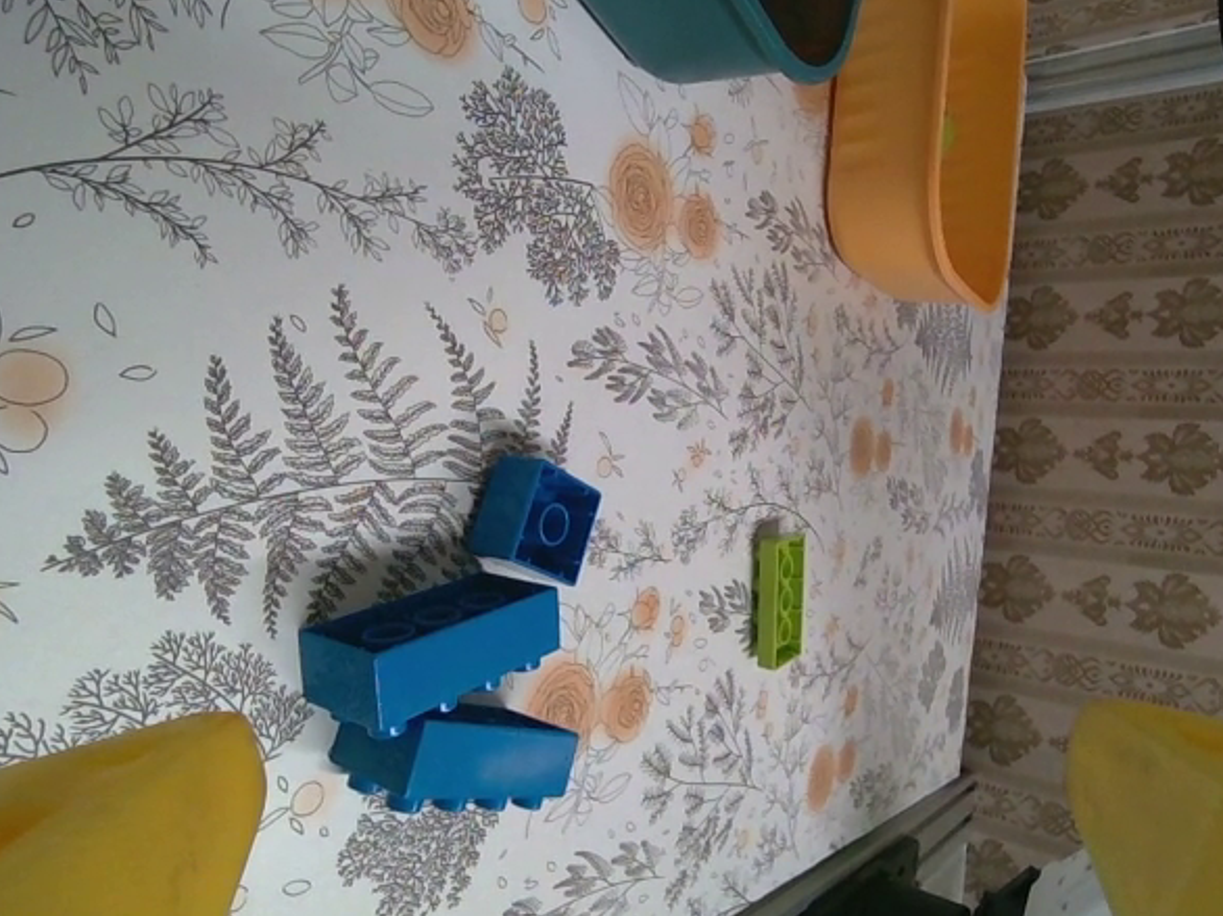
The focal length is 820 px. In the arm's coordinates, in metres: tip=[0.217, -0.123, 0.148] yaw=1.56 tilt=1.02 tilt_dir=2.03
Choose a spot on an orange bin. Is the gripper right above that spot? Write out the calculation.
Orange bin: pixel (929, 84)
Where the gripper would land: (133, 595)
Gap right in the picture ≈ 0.340 m
Gap up in the picture ≈ 0.193 m
Picture right, in the arm's axes = (cos(yaw), sin(yaw)) = (cos(1.56), sin(1.56)) = (0.011, 1.000)
Picture up, in the arm's axes = (-sin(yaw), cos(yaw)) = (-1.000, 0.011)
Move = gap right × picture right + gap up × picture up = 0.340 × (0.011, 1.000) + 0.193 × (-1.000, 0.011) = (-0.189, 0.342) m
Target = tip + move = (0.217, -0.123) + (-0.189, 0.342) = (0.028, 0.219) m
Length of the move = √((-0.189)² + 0.342²) = 0.391 m
Lined up (within 0.02 m)? 0.391 ≥ 0.02, so no
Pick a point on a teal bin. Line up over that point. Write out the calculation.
Teal bin: pixel (693, 11)
Where the gripper would land: (133, 595)
Gap right in the picture ≈ 0.145 m
Gap up in the picture ≈ 0.160 m
Picture right, in the arm's axes = (cos(yaw), sin(yaw)) = (cos(1.56), sin(1.56)) = (0.011, 1.000)
Picture up, in the arm's axes = (-sin(yaw), cos(yaw)) = (-1.000, 0.011)
Move = gap right × picture right + gap up × picture up = 0.145 × (0.011, 1.000) + 0.160 × (-1.000, 0.011) = (-0.158, 0.147) m
Target = tip + move = (0.217, -0.123) + (-0.158, 0.147) = (0.059, 0.024) m
Length of the move = √((-0.158)² + 0.147²) = 0.216 m
Lined up before moving (within 0.02 m)? 0.216 ≥ 0.02, so no
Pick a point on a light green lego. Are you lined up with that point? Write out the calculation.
Light green lego: pixel (777, 589)
Where the gripper would land: (133, 595)
Gap right in the picture ≈ 0.286 m
Gap up in the picture ≈ -0.055 m
Picture right, in the arm's axes = (cos(yaw), sin(yaw)) = (cos(1.56), sin(1.56)) = (0.011, 1.000)
Picture up, in the arm's axes = (-sin(yaw), cos(yaw)) = (-1.000, 0.011)
Move = gap right × picture right + gap up × picture up = 0.286 × (0.011, 1.000) + (-0.055) × (-1.000, 0.011) = (0.058, 0.285) m
Target = tip + move = (0.217, -0.123) + (0.058, 0.285) = (0.275, 0.162) m
Length of the move = √(0.058² + 0.285²) = 0.291 m
Lined up (within 0.02 m)? 0.291 ≥ 0.02, so no
